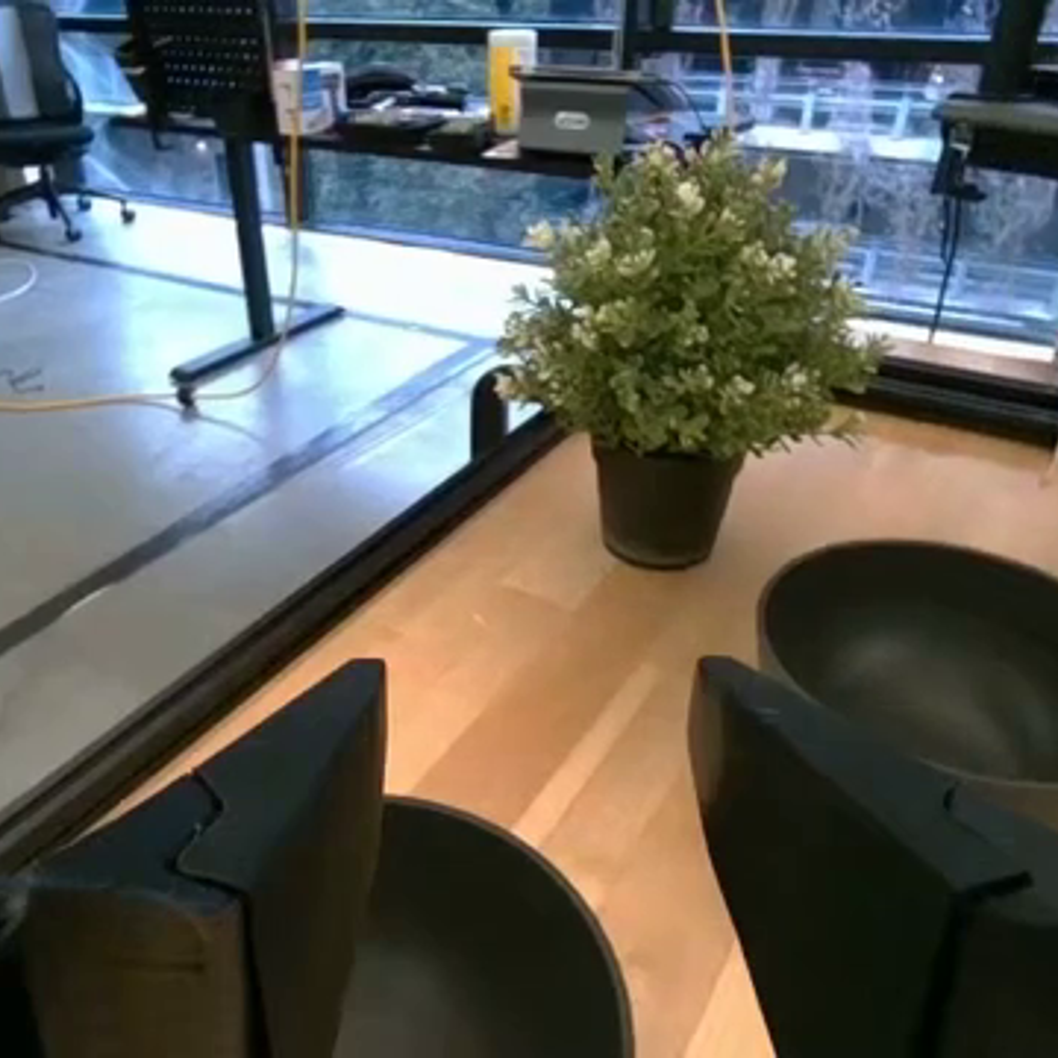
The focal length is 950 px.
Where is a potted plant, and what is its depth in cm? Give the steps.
Position in the image: (680, 348)
Edges: (576, 225), (781, 448)
Span in the image = √((781 - 576)² + (448 - 225)²) = 303 px
Actual span ≈ 15.0 cm
Distance from the camera = focal length × actual span / span in the image = 950 × 15.0 / 303 = 47.0 cm
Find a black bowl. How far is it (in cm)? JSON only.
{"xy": [974, 659], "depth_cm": 43.1}
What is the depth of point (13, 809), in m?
0.391
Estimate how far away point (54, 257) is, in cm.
409.1
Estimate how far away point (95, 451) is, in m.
2.594
